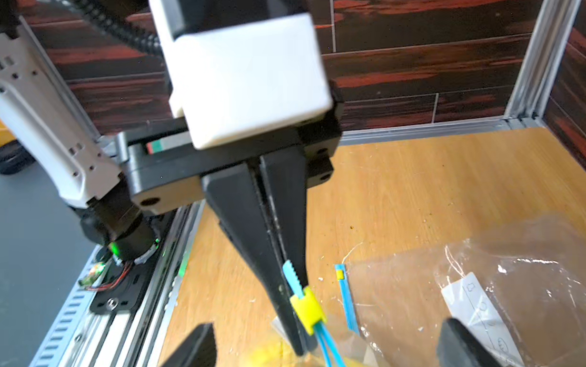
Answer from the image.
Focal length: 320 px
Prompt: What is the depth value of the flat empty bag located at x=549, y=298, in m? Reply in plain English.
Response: The flat empty bag located at x=549, y=298 is at a depth of 0.413 m.

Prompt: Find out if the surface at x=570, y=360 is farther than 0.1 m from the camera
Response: yes

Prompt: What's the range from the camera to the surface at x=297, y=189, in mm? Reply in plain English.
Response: The surface at x=297, y=189 appears at a camera distance of 138 mm.

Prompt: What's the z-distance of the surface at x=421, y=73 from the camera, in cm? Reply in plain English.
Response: The surface at x=421, y=73 appears at a camera distance of 64.4 cm.

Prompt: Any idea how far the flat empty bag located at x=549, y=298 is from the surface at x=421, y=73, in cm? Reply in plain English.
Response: A straight line from the flat empty bag located at x=549, y=298 to the surface at x=421, y=73 would be 43.4 cm long.

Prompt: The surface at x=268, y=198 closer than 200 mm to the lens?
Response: yes

